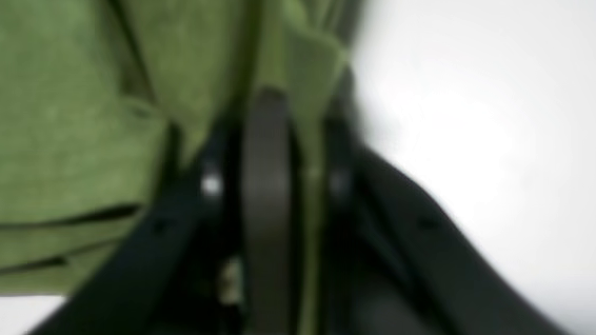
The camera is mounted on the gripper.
**Question:** Does pixel (464, 164) sit beyond the 2 inches mark from the camera? (yes/no)
**Answer:** Yes.

**Question:** Pixel (4, 197) — depth, in inches?
**Answer:** 5.0

**Question:** Need depth of pixel (85, 211) from the camera. (Unit: inches)
**Answer:** 4.8

**Question:** Work out how far pixel (183, 33) is from pixel (85, 211). (Unit: inches)
**Answer:** 1.7

**Question:** what is distance of pixel (517, 33) to the camera
(Unit: inches)
**Answer:** 4.4

**Question:** Roughly how far is pixel (4, 197) from pixel (464, 164) in the actual scene, in inches?
**Answer:** 3.9

**Question:** Guess how far pixel (504, 240) is from the lens. (Unit: inches)
**Answer:** 4.3

